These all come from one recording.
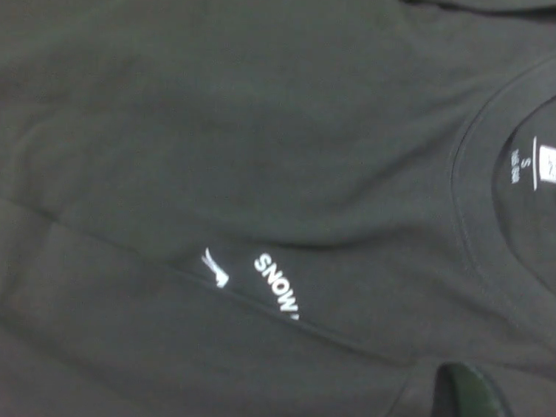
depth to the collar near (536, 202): 37.2 centimetres
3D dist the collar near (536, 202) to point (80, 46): 29.0 centimetres
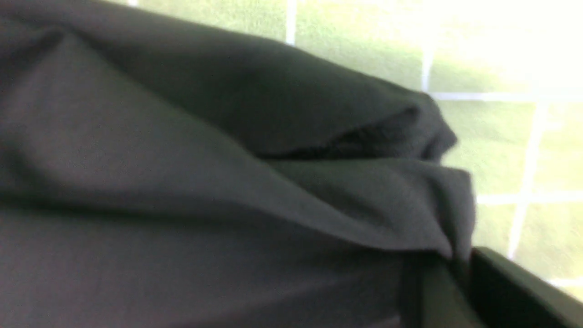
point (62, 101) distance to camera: 11.7 centimetres
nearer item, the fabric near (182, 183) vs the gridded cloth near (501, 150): The fabric
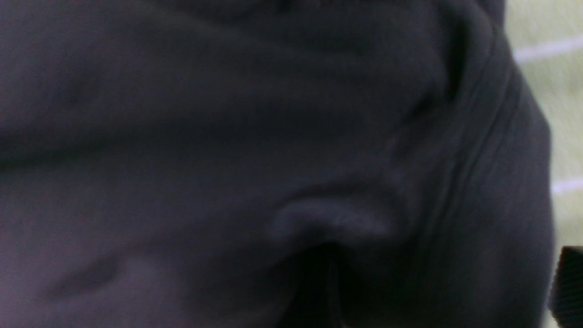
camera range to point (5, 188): 11.8 centimetres
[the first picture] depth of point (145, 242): 37.5 centimetres
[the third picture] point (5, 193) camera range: 11.8 centimetres
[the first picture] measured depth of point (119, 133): 40.4 centimetres
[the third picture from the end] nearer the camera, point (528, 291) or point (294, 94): Point (528, 291)
